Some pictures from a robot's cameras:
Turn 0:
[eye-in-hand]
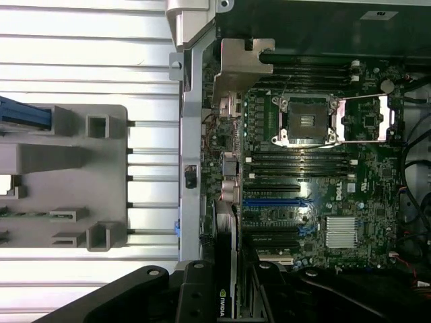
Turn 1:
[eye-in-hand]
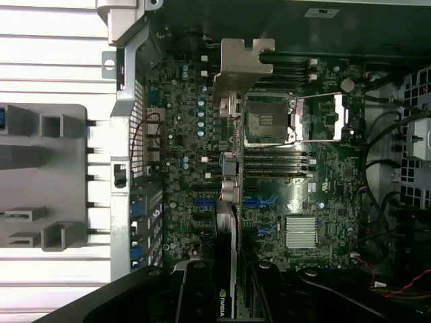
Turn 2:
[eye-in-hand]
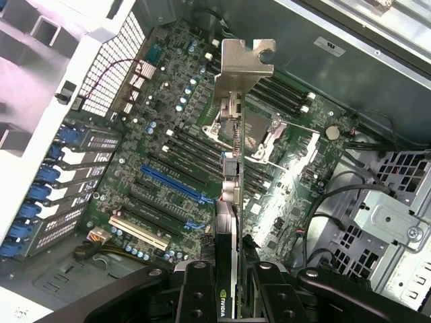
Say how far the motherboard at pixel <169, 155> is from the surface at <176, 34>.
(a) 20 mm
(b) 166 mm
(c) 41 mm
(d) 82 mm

b

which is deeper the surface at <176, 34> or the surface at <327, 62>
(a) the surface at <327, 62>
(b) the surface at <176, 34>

b

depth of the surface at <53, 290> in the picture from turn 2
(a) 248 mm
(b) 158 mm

a

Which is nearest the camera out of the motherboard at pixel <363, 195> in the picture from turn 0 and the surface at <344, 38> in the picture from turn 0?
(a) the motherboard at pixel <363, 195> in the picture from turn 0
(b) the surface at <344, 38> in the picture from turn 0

b

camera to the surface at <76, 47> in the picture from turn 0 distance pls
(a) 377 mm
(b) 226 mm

a

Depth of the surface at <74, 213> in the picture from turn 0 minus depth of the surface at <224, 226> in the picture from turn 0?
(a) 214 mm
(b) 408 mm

a

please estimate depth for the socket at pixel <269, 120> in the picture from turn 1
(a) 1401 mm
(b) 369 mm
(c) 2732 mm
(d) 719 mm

b

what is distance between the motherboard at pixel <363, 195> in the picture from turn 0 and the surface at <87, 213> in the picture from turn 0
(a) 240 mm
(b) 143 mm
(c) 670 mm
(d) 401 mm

d

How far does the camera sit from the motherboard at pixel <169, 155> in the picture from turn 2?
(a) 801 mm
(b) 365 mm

b

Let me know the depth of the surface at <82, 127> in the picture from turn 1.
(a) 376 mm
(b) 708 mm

a

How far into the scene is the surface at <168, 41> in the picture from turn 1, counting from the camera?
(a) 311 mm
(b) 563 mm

a

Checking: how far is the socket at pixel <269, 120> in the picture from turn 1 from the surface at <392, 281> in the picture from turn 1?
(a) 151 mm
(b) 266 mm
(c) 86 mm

b

